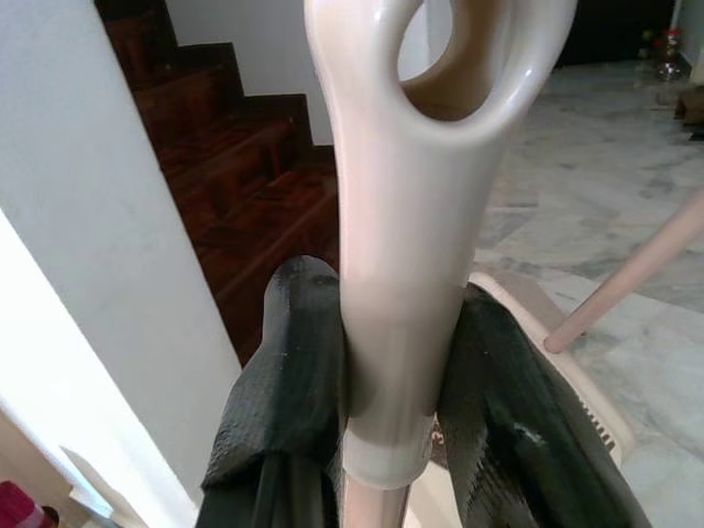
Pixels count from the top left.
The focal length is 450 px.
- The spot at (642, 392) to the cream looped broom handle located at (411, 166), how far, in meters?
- 1.116 m
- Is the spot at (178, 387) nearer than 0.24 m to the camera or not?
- no
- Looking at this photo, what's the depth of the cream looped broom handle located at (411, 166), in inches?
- 2.2 in
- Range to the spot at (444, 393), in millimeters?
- 87 mm
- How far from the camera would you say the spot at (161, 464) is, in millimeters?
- 528 mm
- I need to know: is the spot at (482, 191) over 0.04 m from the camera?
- yes
